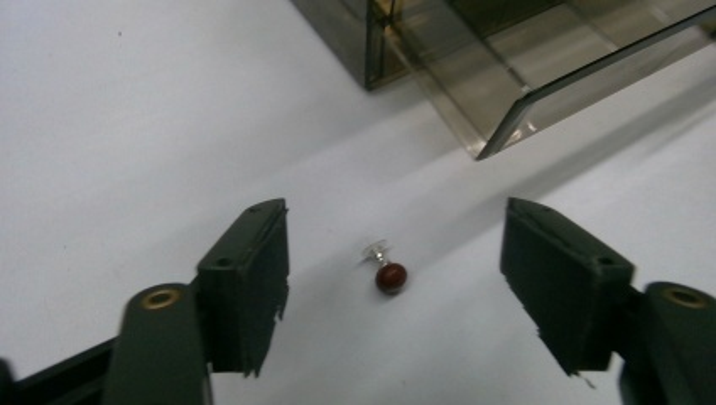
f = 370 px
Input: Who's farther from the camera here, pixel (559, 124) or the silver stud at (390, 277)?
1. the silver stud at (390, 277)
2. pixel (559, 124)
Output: 2
